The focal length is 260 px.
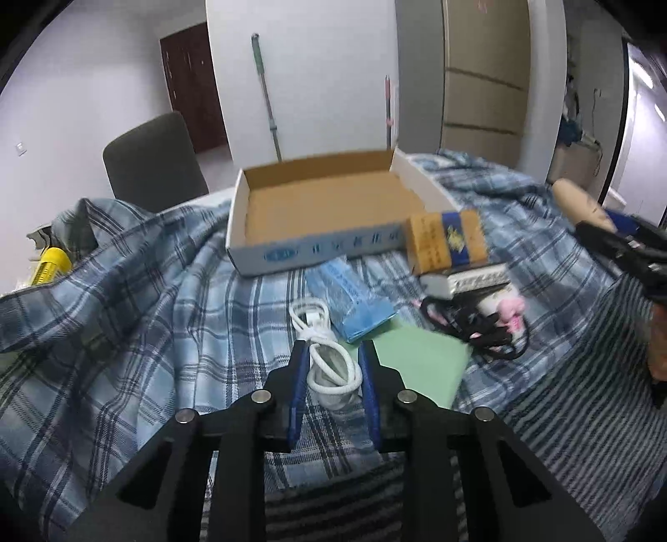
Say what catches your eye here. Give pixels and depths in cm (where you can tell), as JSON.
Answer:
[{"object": "pink plush charm", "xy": [513, 311], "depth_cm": 17.1}, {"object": "yellow packet", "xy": [448, 242], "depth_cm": 22.4}, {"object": "green sheet", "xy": [421, 363], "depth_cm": 16.9}, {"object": "blue tissue pack", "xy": [350, 302], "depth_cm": 18.4}, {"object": "open cardboard box", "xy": [325, 213], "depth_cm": 31.7}, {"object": "coiled white cable", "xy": [329, 367]}]

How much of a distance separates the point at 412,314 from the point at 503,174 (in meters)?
0.318

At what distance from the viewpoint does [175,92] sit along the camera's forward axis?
246.3cm

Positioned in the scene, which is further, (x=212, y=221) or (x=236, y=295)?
(x=212, y=221)

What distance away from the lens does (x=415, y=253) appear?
0.221m

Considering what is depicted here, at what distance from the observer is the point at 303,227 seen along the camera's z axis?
0.982 feet

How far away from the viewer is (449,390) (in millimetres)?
149

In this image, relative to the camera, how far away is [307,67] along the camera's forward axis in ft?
3.161

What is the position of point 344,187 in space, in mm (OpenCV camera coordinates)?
(17, -136, 357)

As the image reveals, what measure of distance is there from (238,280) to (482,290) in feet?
0.739

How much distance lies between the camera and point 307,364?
0.354 ft

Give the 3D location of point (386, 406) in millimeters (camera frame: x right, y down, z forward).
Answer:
(18, 41, 76)

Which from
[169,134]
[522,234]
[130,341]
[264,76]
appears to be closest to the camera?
[130,341]

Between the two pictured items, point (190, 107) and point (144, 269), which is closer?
point (144, 269)

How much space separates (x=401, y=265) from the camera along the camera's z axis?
0.250 metres

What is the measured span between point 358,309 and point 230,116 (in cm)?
136.5

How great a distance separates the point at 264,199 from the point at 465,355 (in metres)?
0.318

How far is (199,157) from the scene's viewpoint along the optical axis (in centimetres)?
322.3
